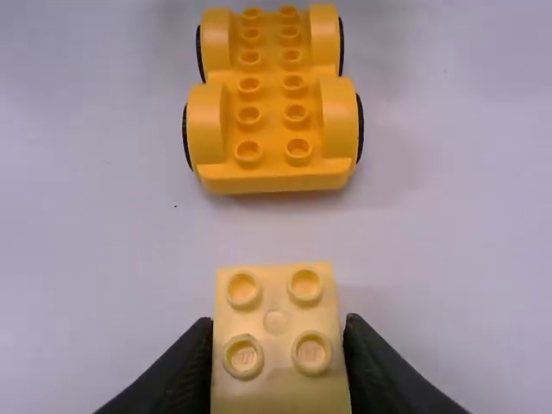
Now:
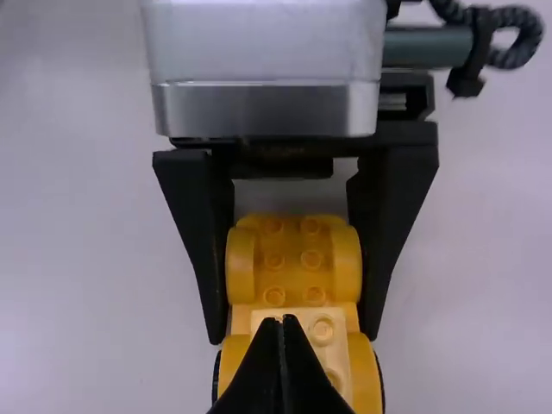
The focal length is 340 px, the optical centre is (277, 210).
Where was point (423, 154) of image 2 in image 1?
out of view
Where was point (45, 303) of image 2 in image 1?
[19, 110]
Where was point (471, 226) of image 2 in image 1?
[461, 43]
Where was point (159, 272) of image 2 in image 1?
[137, 84]
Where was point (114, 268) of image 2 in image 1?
[91, 83]
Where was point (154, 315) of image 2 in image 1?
[130, 115]
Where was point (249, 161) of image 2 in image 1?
out of view
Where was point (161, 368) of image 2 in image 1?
[134, 154]
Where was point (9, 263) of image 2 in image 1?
out of view
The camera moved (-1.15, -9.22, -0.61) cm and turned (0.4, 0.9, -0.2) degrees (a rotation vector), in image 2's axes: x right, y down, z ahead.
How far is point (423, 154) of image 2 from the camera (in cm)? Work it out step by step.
Match in image 1: out of view, so can't triangulate
Depth ~ 11.0 cm
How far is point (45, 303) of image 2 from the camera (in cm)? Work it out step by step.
Match in image 1: (19, 110)
Lens distortion: small
Without the rotation = (19, 110) rotated by (-0.4, -0.9, 0.2) degrees = (11, 110)
Shift in y = 110 - 303 = -193 px
Pixels from centre = 110 - 210 = -100 px
Depth = (focal length * move down - pixels from centre * move ahead) / shift = (340 * (-9.22) - (-100) * (-0.61)) / (-193) = (-3134.8 - 61) / (-193) = -3195.8 / (-193) = 16.6 cm
